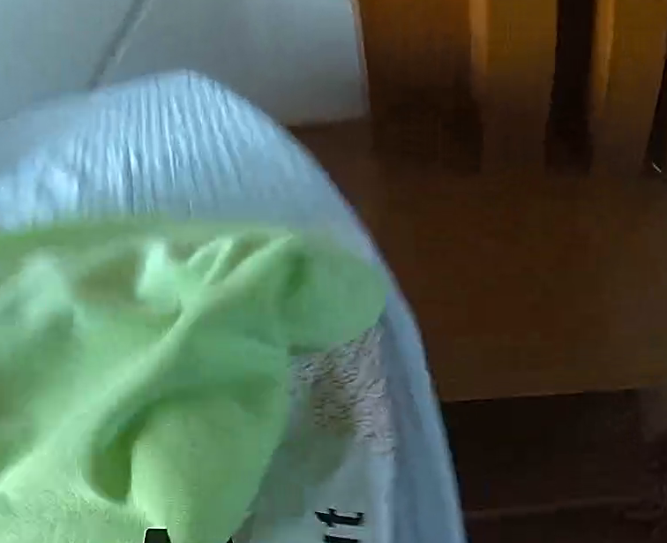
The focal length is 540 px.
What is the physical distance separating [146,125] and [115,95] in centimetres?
7.9

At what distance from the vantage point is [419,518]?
0.500 feet

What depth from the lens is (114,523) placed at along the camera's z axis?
111 millimetres

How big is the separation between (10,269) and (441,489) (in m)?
0.167

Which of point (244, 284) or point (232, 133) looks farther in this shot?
point (232, 133)

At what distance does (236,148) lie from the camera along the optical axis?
302 mm

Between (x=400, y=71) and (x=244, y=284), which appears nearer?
(x=244, y=284)

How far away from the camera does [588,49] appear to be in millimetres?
597

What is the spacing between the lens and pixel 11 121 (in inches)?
15.74

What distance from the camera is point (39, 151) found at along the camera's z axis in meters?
0.344

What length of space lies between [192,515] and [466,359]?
1.341ft

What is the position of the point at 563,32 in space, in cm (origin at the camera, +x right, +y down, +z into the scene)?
(29.9, -30.6, 58.9)

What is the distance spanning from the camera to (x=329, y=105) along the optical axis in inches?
30.67

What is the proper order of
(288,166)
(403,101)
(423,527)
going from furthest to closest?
(403,101), (288,166), (423,527)

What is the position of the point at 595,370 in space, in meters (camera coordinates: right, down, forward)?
(0.253, 0.075, 0.468)

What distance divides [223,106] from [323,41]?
427 mm

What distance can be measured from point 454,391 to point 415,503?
1.041 ft

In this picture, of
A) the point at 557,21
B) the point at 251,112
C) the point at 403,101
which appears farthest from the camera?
the point at 403,101

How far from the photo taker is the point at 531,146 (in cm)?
68.2

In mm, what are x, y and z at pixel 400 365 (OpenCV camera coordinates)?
(24, 32, 191)

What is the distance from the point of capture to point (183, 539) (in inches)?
3.85

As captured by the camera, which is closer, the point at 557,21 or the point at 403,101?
the point at 557,21

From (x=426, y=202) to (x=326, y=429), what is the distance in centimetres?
50.3
